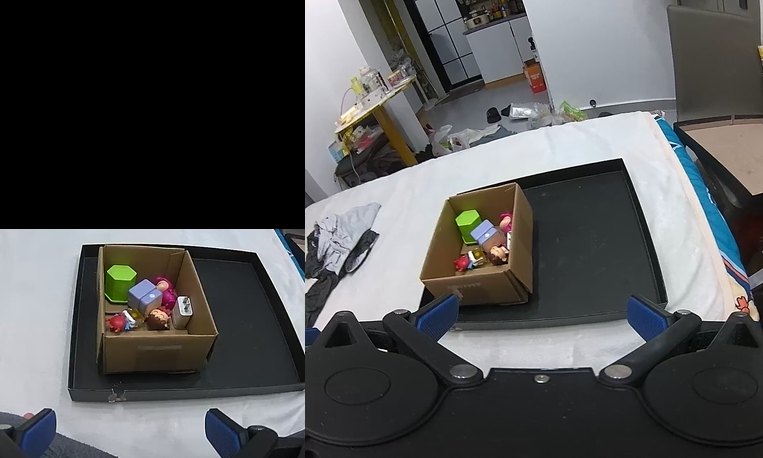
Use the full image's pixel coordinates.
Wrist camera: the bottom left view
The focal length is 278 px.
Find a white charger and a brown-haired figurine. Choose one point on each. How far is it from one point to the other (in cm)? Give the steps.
White charger: at (183, 315), depth ≈ 43.9 cm
Brown-haired figurine: at (159, 319), depth ≈ 45.1 cm
Difference across the image ≈ 4.0 cm
Depth difference = 45.1 - 43.9 = 1.2 cm
Total distance = √(difference across the image² + depth difference²) = √(4.0² + 1.2²) = 4.2 cm
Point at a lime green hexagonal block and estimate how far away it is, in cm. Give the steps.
Location: (120, 282)
Edges: (119, 303), (121, 264)
Span in the image = √((121 - 119)² + (303 - 264)²) = 39 px
Actual span ≈ 6.9 cm
Distance from the camera = focal length · actual span / span in the image = 278 · 6.9 / 39 = 49.2 cm
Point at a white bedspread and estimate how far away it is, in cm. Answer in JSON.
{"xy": [5, 322], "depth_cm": 47.4}
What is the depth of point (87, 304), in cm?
50.4
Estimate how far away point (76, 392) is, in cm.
38.2
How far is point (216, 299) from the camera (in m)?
0.54
